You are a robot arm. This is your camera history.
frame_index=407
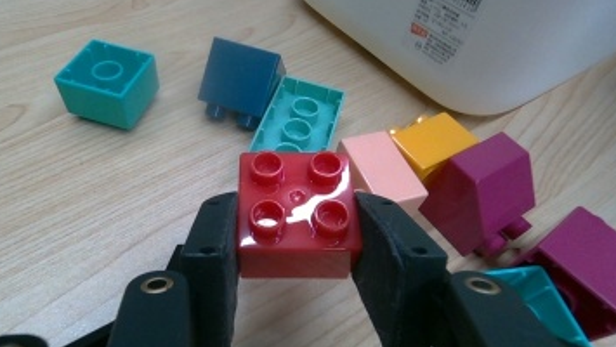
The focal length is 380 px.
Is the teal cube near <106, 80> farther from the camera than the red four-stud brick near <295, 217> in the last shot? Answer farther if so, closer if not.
farther
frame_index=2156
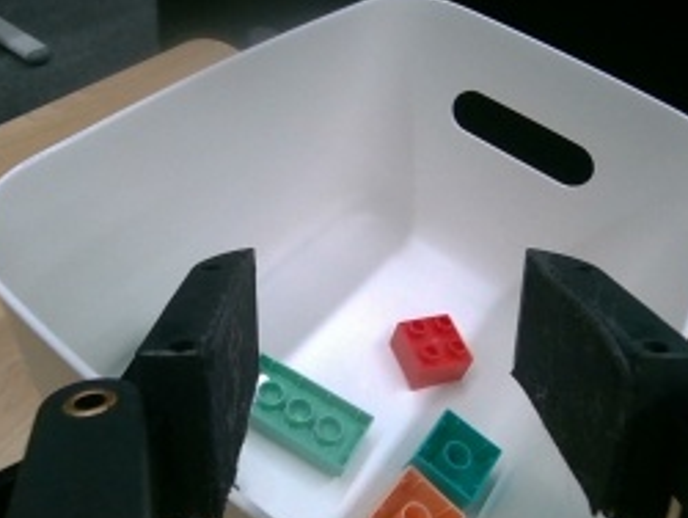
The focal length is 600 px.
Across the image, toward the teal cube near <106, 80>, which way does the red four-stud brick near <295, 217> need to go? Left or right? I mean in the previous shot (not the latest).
left
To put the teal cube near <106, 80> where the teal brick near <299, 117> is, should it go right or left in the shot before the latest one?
right
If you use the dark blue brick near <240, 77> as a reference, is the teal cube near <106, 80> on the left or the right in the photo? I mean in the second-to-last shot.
left
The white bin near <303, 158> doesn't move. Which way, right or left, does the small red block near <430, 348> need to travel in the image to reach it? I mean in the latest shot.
left
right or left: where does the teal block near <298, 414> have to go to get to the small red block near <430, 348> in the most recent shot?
right
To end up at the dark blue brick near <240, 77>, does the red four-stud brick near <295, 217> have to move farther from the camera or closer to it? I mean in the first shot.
farther
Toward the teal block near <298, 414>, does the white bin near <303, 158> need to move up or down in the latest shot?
down
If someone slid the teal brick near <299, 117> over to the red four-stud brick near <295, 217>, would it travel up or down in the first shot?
down
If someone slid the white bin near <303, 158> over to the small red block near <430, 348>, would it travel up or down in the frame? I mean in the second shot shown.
down
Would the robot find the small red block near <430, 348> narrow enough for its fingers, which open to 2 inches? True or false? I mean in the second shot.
True.
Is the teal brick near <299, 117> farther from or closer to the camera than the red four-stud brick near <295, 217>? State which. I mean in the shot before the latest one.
farther
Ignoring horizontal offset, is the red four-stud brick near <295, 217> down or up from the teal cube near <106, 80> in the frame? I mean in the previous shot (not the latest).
down
